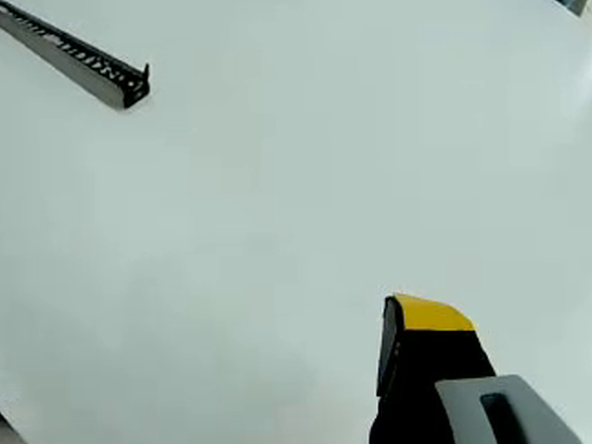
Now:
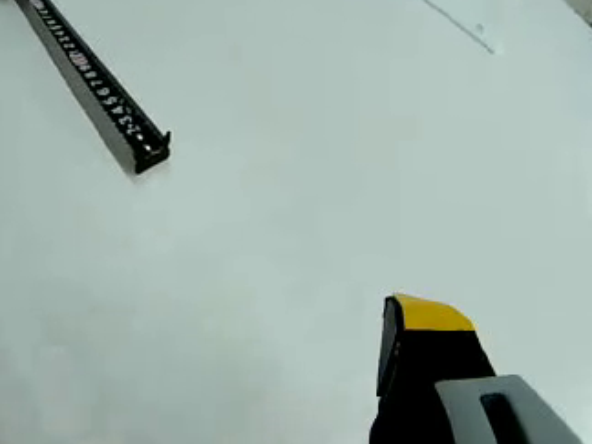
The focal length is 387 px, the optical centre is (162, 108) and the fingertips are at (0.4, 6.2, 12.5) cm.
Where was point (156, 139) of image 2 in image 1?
[136, 77]
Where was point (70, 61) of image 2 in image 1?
[44, 41]
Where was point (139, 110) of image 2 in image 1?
[116, 60]
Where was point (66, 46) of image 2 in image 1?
[37, 33]
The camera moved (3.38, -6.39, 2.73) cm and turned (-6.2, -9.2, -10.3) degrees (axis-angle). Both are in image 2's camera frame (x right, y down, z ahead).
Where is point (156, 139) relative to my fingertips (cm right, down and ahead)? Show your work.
Same point in image 1: (136, 77)
Lens distortion: small
With the camera's turn undone = (136, 77) rotated by (6.2, 9.2, 10.3) degrees = (208, 36)
Parallax in y = 36 - 139 = -103 px
Pixels from centre = 36 - 108 = -72 px
Depth = (focal length * move down - pixels from centre * move ahead) / parallax = (387 * (-6.39) - (-72) * 2.73) / (-103) = (-2472.93 - (-196.56)) / (-103) = -2276.37 / (-103) = 22.1 cm
Right of the camera = (x - centre x) * depth / focal length = (156 - 162) * 22.1 / 387 = -0.3 cm
Down from the camera = (y - centre y) * depth / focal length = (139 - 108) * 22.1 / 387 = 1.8 cm
Offset = (right, down, depth) - fingertips = (-0.3, 1.8, 22.1) - (0.4, 6.2, 12.5) = (-0.7, -4.4, 9.6) cm
Between the fingers? no
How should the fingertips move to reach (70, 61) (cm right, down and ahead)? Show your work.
Same point in image 1: (44, 41)
Lens distortion: small
With the camera's turn undone = (44, 41) rotated by (6.2, 9.2, 10.3) degrees = (124, -15)
Parallax in y = -15 - 61 = -76 px
Pixels from centre = -15 - 108 = -123 px
Depth = (focal length * move down - pixels from centre * move ahead) / parallax = (387 * (-6.39) - (-123) * 2.73) / (-76) = (-2472.93 - (-335.79)) / (-76) = -2137.14 / (-76) = 28.1 cm
Right of the camera ~ -6.9 cm
Down from the camera ~ -3.5 cm
Offset = (right, down, depth) - fingertips = (-6.9, -3.5, 28.1) - (0.4, 6.2, 12.5) = (-7.3, -9.7, 15.6) cm
Between the fingers? no
